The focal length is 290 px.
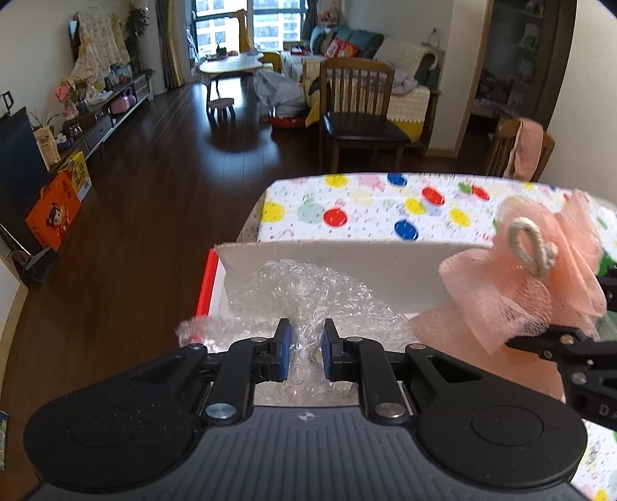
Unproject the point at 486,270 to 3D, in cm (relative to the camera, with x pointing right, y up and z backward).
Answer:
(10.2, -0.8, -14.1)

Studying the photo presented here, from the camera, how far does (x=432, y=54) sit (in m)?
1.439

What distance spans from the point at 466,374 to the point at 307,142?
86.55 inches

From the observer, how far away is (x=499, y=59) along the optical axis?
92.97 inches

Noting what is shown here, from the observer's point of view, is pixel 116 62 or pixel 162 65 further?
pixel 162 65

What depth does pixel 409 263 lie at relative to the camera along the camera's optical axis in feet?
0.837

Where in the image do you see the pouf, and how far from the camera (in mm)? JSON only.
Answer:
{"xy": [540, 278], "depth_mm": 111}

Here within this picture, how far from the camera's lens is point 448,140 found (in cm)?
196.0

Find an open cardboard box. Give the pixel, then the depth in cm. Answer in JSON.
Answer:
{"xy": [386, 266], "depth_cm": 25.6}

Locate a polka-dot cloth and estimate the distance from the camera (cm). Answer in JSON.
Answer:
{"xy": [366, 204], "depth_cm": 44.4}

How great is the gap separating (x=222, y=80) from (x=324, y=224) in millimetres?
4025

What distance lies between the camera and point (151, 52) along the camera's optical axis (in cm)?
285.0

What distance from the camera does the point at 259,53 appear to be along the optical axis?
2.980 m

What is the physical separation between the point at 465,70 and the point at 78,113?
3226 millimetres

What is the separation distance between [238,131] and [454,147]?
180.4 centimetres

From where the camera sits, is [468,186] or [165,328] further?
[165,328]

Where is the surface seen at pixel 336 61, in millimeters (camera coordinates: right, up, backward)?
(166, 1076, -1323)

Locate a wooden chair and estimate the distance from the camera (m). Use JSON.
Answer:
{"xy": [359, 116], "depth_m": 1.501}

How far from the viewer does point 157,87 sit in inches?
127.49

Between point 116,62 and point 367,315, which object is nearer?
point 367,315

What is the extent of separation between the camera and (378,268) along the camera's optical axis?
0.847 feet
